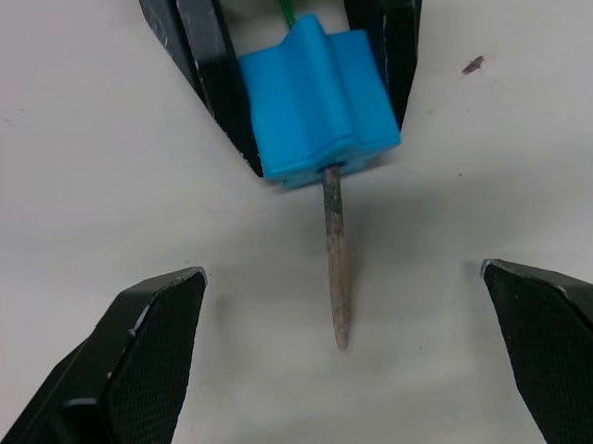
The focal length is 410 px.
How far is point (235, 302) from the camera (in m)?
0.11
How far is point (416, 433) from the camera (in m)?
0.11
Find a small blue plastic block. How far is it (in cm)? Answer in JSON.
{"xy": [321, 106], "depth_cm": 8.8}
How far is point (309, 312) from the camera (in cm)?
11.0
